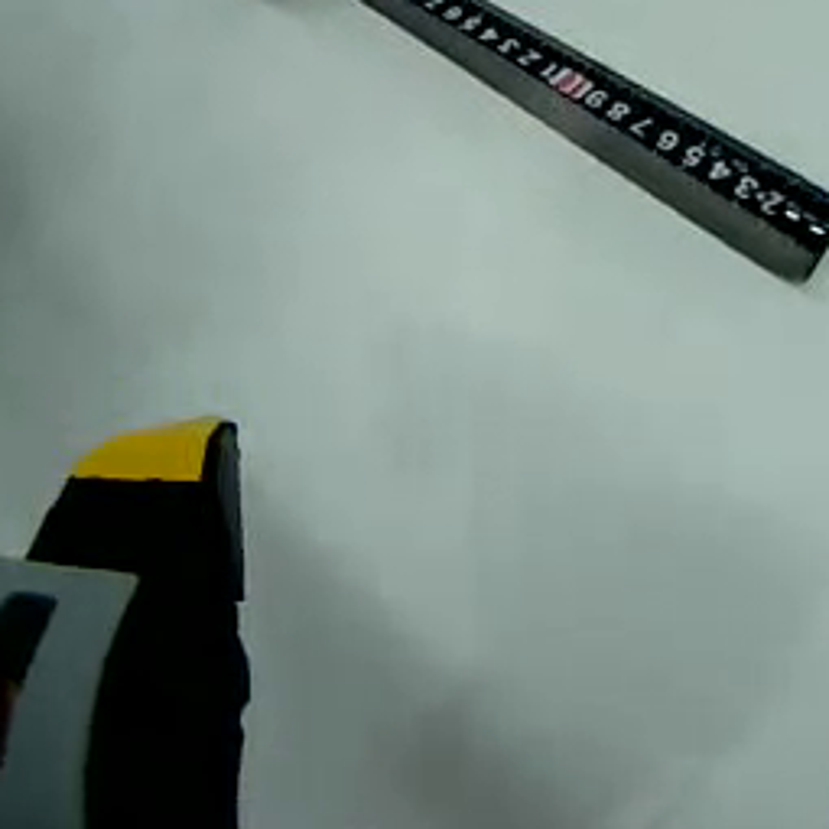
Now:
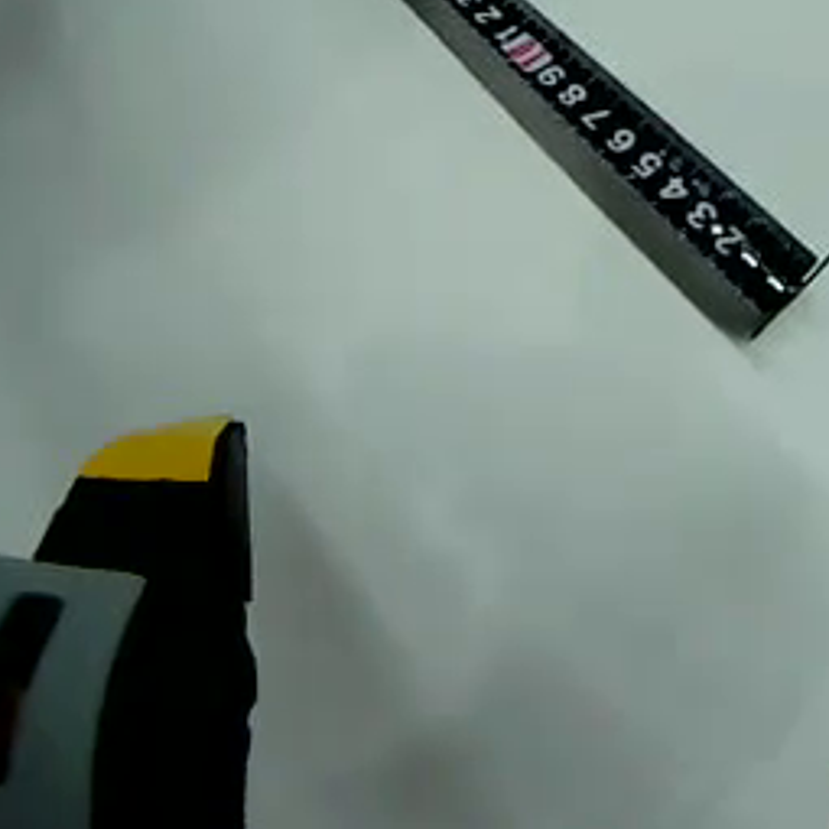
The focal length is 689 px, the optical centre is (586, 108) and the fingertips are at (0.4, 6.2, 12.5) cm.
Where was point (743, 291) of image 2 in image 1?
[795, 241]
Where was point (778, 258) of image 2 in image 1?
[815, 209]
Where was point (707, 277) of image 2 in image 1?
[762, 236]
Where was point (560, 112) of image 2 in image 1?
[613, 127]
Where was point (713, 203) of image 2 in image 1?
[753, 176]
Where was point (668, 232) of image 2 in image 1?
[723, 206]
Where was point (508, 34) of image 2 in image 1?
[551, 70]
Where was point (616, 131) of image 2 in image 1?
[661, 134]
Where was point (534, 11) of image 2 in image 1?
[569, 48]
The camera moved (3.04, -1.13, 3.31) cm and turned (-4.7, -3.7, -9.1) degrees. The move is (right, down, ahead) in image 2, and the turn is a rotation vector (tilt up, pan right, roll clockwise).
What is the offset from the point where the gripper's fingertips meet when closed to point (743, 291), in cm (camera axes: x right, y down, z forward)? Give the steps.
Match in image 1: (795, 241)
Lens distortion: small
Corrected for the turn = (795, 241) rotated by (4.7, 3.7, 9.1) degrees = (821, 220)
Disparity in x = 821 - 743 = 78 px
Pixels from centre = 821 - 586 = 235 px
Depth = (focal length * move right - pixels from centre * move ahead) / disparity = (689 * 3.04 - 235 * 3.31) / 78 = (2094.56 - 777.85) / 78 = 1316.71 / 78 = 16.9 cm
Right of the camera: about 4.0 cm
Down from the camera: about 4.7 cm
Offset = (right, down, depth) - fingertips = (4.0, 4.7, 16.9) - (0.4, 6.2, 12.5) = (3.6, -1.5, 4.4) cm
If I closed now, would that point be between the fingertips? no
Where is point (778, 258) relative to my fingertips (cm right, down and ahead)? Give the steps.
Match in image 1: (815, 209)
Lens distortion: small
Corrected for the turn = (815, 209) rotated by (4.7, 3.7, 9.1) degrees = (848, 192)
Disparity in x = 848 - 778 = 70 px
Pixels from centre = 848 - 586 = 262 px
Depth = (focal length * move right - pixels from centre * move ahead) / disparity = (689 * 3.04 - 262 * 3.31) / 70 = (2094.56 - 867.22) / 70 = 1227.34 / 70 = 17.5 cm
Right of the camera: about 5.1 cm
Down from the camera: about 4.0 cm
Offset = (right, down, depth) - fingertips = (5.1, 4.0, 17.5) - (0.4, 6.2, 12.5) = (4.7, -2.2, 5.0) cm
If I closed now, would that point be between the fingertips? no
